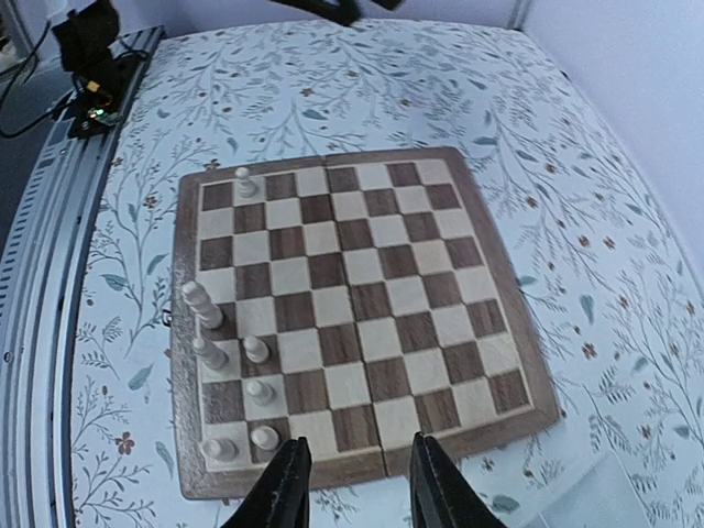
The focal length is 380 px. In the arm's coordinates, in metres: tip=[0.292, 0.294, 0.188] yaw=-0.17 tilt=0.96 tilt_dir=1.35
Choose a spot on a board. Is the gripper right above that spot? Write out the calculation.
Board: at (363, 263)
Spot straight below the gripper: (340, 454)
Error right in the image ≈ 0.019 m
Error up in the image ≈ 0.146 m
Image right, in the arm's axes = (cos(yaw), sin(yaw)) = (cos(-0.17), sin(-0.17)) = (0.986, -0.169)
Image up, in the arm's axes = (-sin(yaw), cos(yaw)) = (0.169, 0.986)
Move = error right · image right + error up · image up = 0.019 · (0.986, -0.169) + 0.146 · (0.169, 0.986) = (0.043, 0.141) m
Goal = tip + move = (0.292, 0.294) + (0.043, 0.141) = (0.335, 0.435) m
Distance to move = √(0.043² + 0.141²) = 0.147 m
Lined up (within 0.02 m)? 0.147 ≥ 0.02, so no
